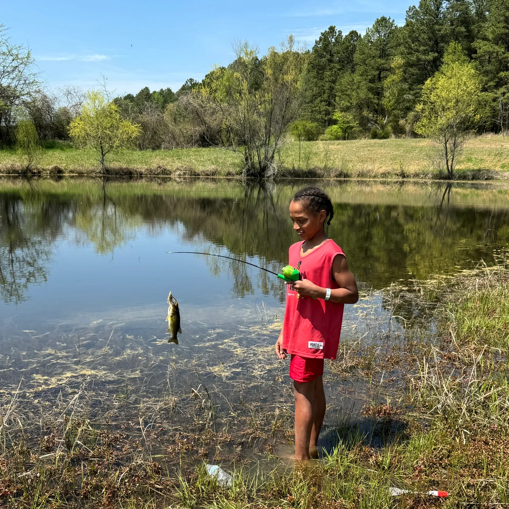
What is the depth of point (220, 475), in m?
3.115
